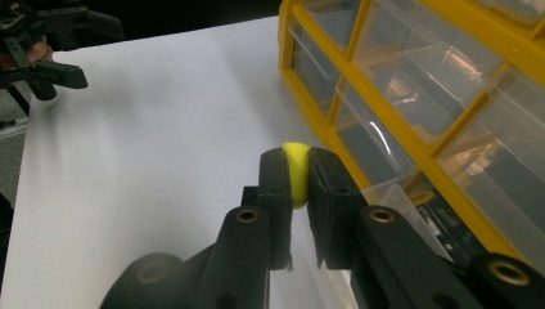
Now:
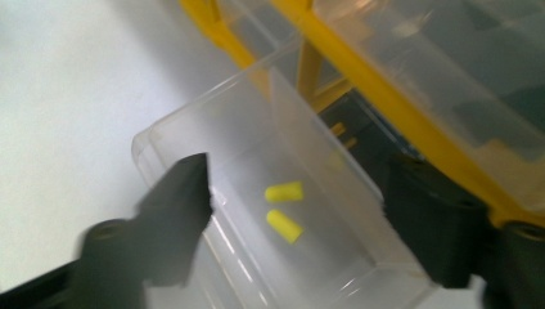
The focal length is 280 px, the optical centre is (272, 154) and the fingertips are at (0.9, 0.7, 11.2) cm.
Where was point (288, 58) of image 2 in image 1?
[404, 179]
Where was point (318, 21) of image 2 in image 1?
[437, 166]
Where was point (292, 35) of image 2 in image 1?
[411, 167]
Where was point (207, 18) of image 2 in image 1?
[321, 122]
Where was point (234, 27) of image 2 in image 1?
[342, 135]
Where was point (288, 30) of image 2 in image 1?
[409, 163]
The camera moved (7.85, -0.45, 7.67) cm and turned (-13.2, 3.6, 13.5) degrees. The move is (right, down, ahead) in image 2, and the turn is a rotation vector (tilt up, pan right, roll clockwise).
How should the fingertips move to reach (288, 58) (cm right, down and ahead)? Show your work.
Match in image 1: (404, 179)
Lens distortion: small
Corrected for the turn = (404, 179) rotated by (13.2, -3.6, -13.5) degrees = (380, 86)
Shift in x = 380 - 288 = 92 px
Pixels from centre = 380 - 272 = 108 px
Depth = (focal length · move right - pixels from centre · move ahead) / shift = (280 · 7.85 - 108 · 7.67) / 92 = (2198 - 828.36) / 92 = 1369.64 / 92 = 14.9 cm
Right of the camera = (x - centre x) · depth / focal length = (288 - 272) · 14.9 / 280 = 0.9 cm
Down from the camera = (y - centre y) · depth / focal length = (58 - 154) · 14.9 / 280 = -5.1 cm
From the fingertips = (right, down, depth) - fingertips = (0.9, -5.1, 14.9) - (0.9, 0.7, 11.2) = (0.0, -5.8, 3.7) cm
Would closing now pinch that exact spot? no
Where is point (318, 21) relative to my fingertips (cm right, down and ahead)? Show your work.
Match in image 1: (437, 166)
Lens distortion: small
Corrected for the turn = (437, 166) rotated by (13.2, -3.6, -13.5) degrees = (410, 65)
Shift in x = 410 - 318 = 92 px
Pixels from centre = 410 - 272 = 138 px
Depth = (focal length · move right - pixels from centre · move ahead) / shift = (280 · 7.85 - 138 · 7.67) / 92 = (2198 - 1058.46) / 92 = 1139.54 / 92 = 12.4 cm
Right of the camera = (x - centre x) · depth / focal length = (318 - 272) · 12.4 / 280 = 2.0 cm
Down from the camera = (y - centre y) · depth / focal length = (21 - 154) · 12.4 / 280 = -5.9 cm
From the fingertips = (right, down, depth) - fingertips = (2.0, -5.9, 12.4) - (0.9, 0.7, 11.2) = (1.1, -6.6, 1.2) cm
Would closing now pinch that exact spot? no
